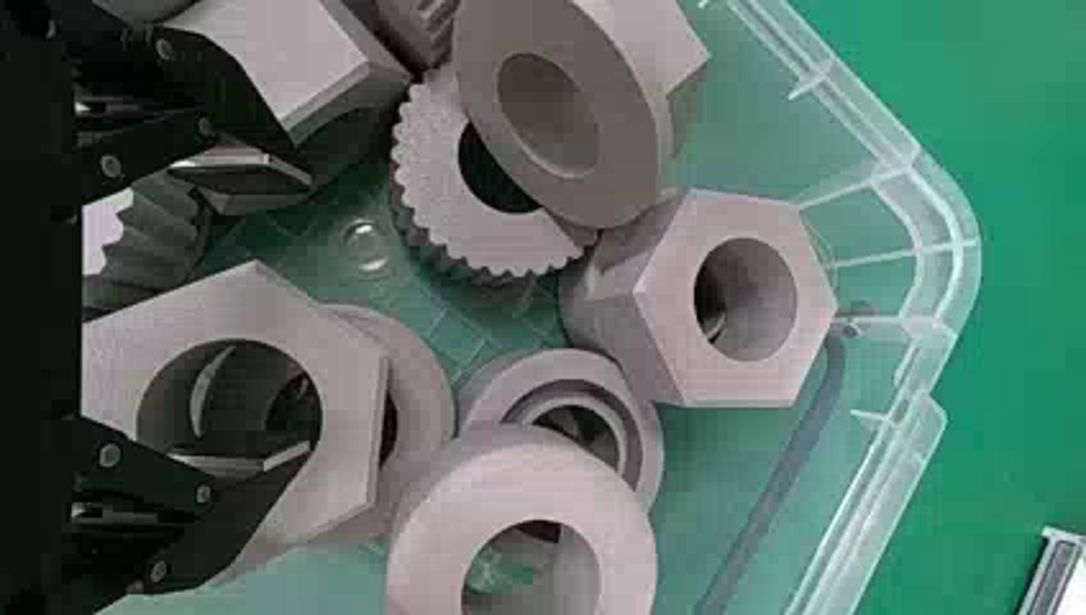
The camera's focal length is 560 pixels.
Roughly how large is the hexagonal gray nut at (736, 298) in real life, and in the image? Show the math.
Actual size ≈ 12.1 cm
Edges: (564, 298), (833, 298)
Apparent size = 833 - 564 = 269 px
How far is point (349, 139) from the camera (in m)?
0.252
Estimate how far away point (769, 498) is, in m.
0.214
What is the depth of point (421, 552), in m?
0.182
